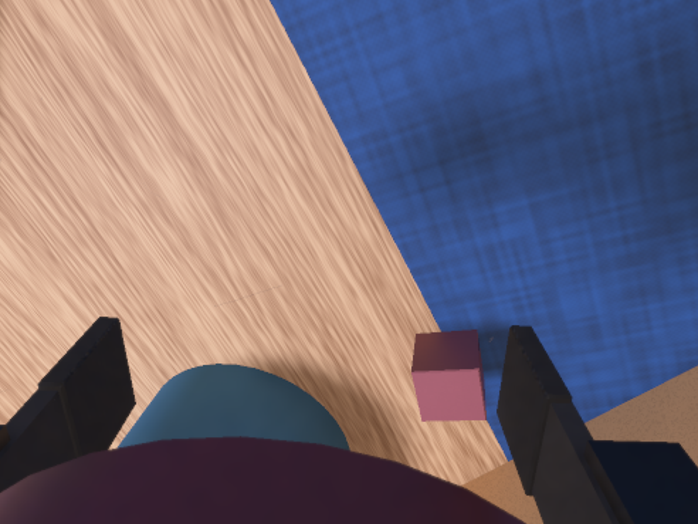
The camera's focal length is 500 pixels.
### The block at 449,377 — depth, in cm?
about 19.0 cm

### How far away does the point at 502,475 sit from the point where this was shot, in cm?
about 23.4 cm

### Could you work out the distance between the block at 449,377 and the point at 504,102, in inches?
about 3.9 in

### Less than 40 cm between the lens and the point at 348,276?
yes

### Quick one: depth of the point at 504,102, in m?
about 0.164 m

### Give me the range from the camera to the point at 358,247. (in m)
about 0.200 m

